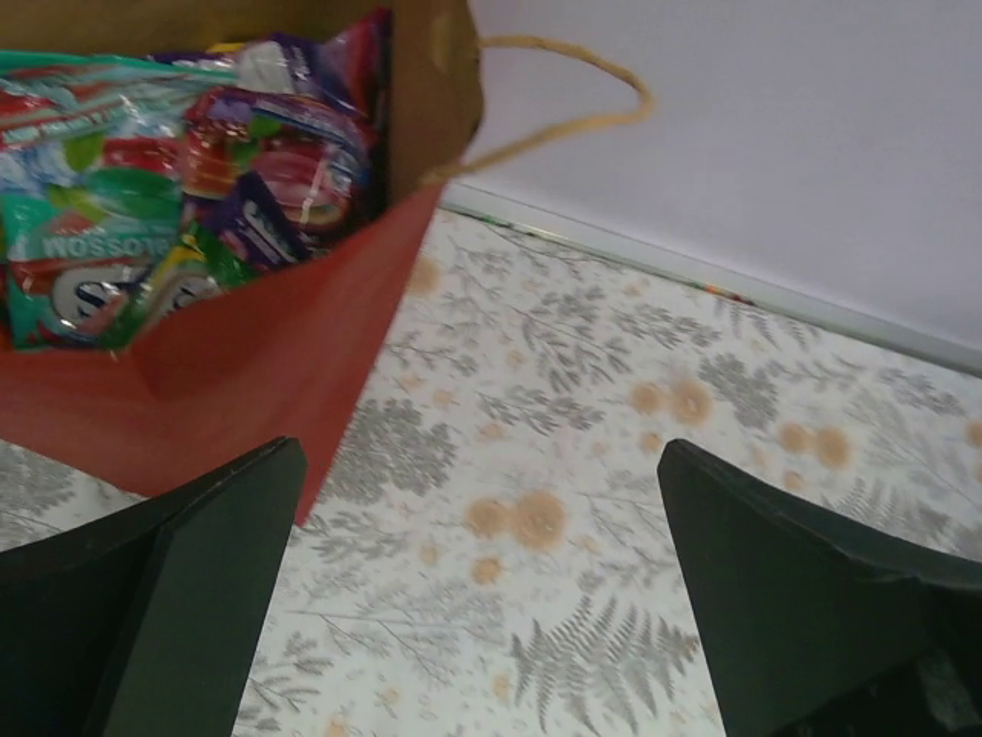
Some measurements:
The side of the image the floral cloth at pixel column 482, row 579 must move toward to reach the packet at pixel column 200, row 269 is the left.
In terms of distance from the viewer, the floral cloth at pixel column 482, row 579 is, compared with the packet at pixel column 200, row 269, farther.
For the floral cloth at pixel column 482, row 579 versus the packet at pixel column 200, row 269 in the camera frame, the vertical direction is down.
